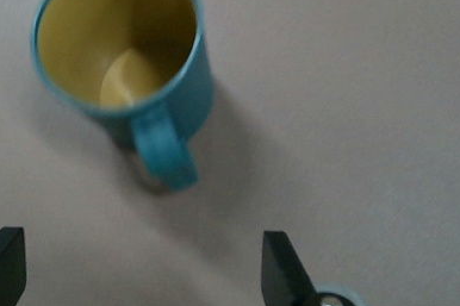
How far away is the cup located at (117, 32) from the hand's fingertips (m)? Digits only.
0.156

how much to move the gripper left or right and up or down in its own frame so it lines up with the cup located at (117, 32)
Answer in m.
left: 0.024, up: 0.084

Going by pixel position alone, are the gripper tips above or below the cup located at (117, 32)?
below

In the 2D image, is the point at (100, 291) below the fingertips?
yes

